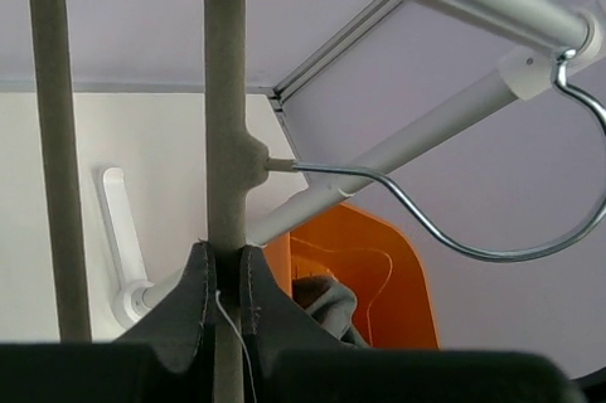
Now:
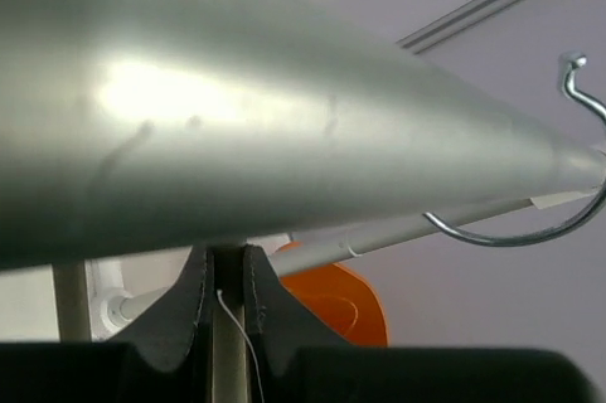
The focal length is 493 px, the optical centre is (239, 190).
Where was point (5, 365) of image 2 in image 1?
on the gripper
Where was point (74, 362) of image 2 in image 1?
on the gripper
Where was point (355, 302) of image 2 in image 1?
[386, 252]
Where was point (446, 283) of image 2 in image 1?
[484, 222]
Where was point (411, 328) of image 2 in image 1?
[454, 275]
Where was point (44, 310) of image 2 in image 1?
hidden
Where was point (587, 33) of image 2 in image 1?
out of view
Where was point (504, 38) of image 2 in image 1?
out of view
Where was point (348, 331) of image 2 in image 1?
[384, 283]
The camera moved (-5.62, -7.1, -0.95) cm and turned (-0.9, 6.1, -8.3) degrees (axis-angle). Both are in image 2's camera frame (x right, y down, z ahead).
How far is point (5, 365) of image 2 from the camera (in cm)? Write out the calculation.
Match in image 1: it moves with the camera, so can't triangulate
Depth ≈ 3.4 cm
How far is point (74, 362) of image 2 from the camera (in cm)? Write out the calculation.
Match in image 1: it moves with the camera, so can't triangulate
Depth ≈ 3.4 cm
